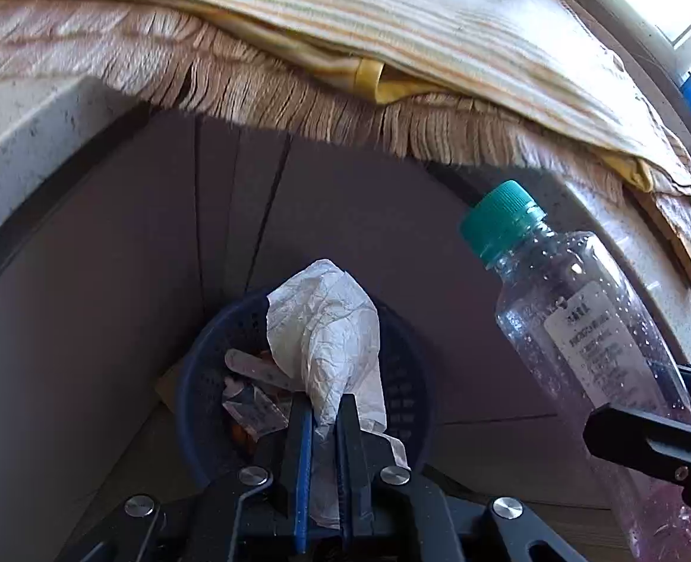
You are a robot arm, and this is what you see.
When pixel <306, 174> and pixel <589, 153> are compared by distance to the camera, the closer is pixel <589, 153>.
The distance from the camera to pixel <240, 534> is 6 centimeters.
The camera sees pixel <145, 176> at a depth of 20 centimeters.
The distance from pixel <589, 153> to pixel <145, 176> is 26 centimeters.
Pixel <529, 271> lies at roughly 11 centimeters from the camera.
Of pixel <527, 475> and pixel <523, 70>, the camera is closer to pixel <523, 70>.
